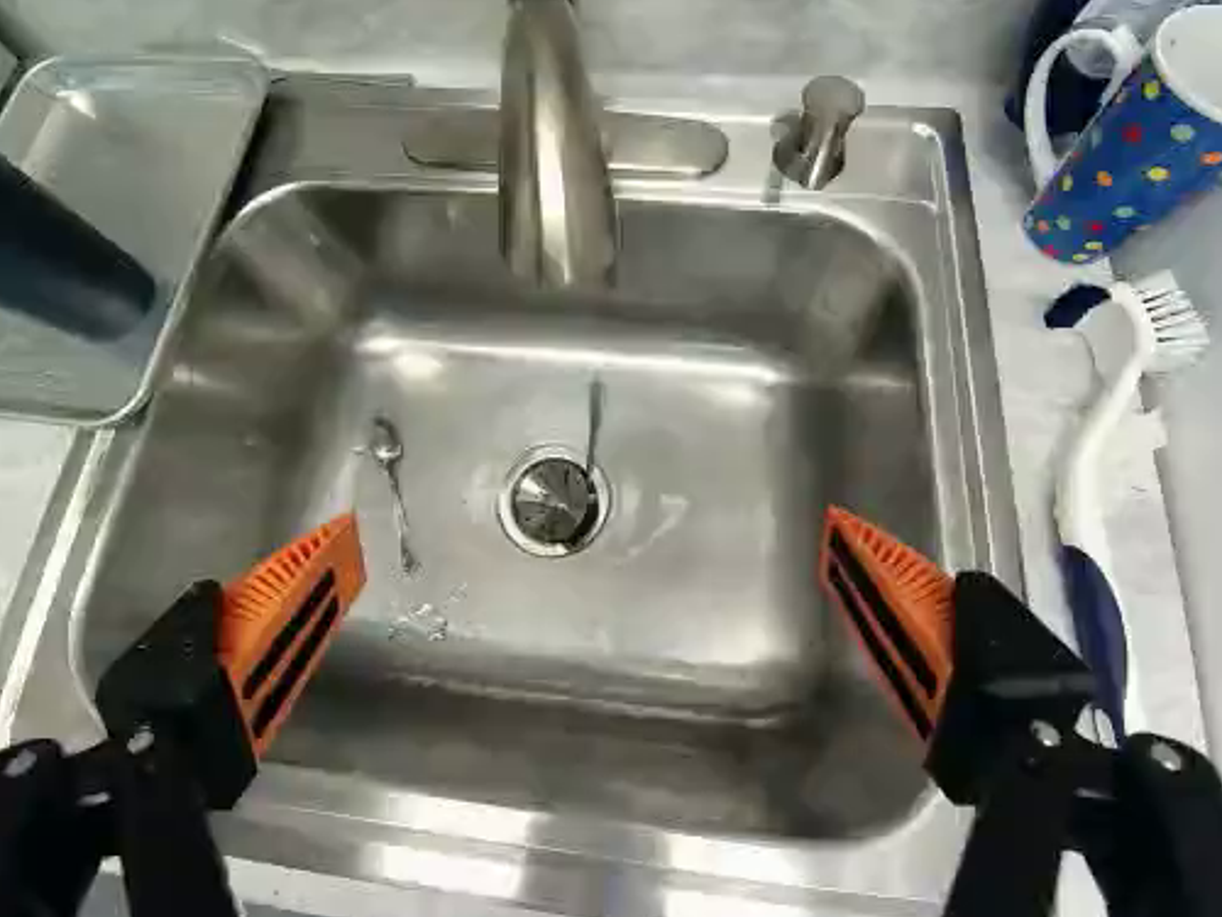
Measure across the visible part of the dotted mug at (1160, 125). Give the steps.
Physical size ≈ 10.4 cm
Opposite edges: (1101, 29), (1201, 191)
Size in the image = √((1201 − 1101)² + (191 − 29)²) = 190 px
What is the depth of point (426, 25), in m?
0.469
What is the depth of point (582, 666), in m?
0.524
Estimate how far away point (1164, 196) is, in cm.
32.3
